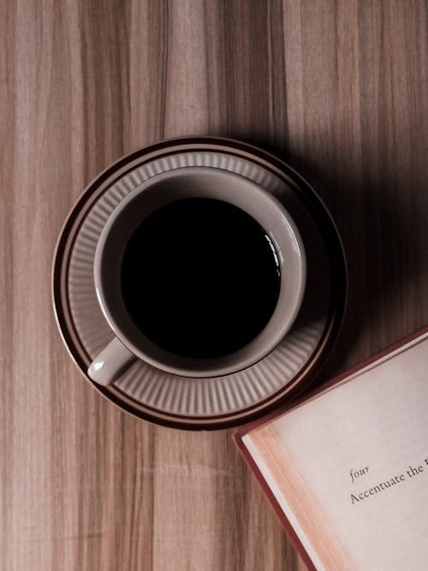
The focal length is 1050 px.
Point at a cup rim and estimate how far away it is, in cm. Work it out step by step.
Position in the image: (279, 310)
Opposite edges: (130, 349), (289, 214)
Span in the image = √((289 − 130)² + (349 − 214)²) = 209 px
Real span ≈ 9.1 cm
Depth = focal length × real span / span in the image = 1050 × 9.1 / 209 = 45.7 cm
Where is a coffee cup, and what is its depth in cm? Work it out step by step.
Position in the image: (205, 272)
Opposite edges: (90, 377), (275, 199)
Span in the image = √((275 − 90)² + (377 − 199)²) = 257 px
Real span ≈ 12.0 cm
Depth = focal length × real span / span in the image = 1050 × 12.0 / 257 = 49.0 cm
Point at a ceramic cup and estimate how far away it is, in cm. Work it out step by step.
Position in the image: (117, 246)
Opposite edges: (88, 371), (271, 196)
Span in the image = √((271 − 88)² + (371 − 196)²) = 253 px
Real span ≈ 11.2 cm
Depth = focal length × real span / span in the image = 1050 × 11.2 / 253 = 46.5 cm
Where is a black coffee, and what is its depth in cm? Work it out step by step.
Position in the image: (200, 277)
Opposite edges: (154, 212), (246, 342)
Span in the image = √((246 − 154)² + (342 − 212)²) = 159 px
Real span ≈ 7.6 cm
Depth = focal length × real span / span in the image = 1050 × 7.6 / 159 = 50.2 cm
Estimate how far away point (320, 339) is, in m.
0.49
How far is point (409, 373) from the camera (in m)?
0.50
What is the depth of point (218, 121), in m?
0.52
